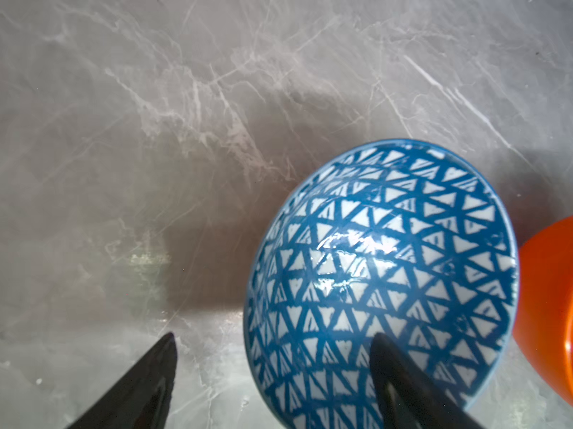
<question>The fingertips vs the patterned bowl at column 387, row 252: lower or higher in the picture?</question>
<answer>lower</answer>
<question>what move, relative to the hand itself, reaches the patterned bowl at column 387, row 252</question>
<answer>right by 6.2 cm / up by 0.8 cm / forward by 4.7 cm</answer>
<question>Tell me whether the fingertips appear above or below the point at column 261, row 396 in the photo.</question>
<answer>above</answer>
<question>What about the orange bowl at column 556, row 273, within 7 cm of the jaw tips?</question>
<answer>no</answer>
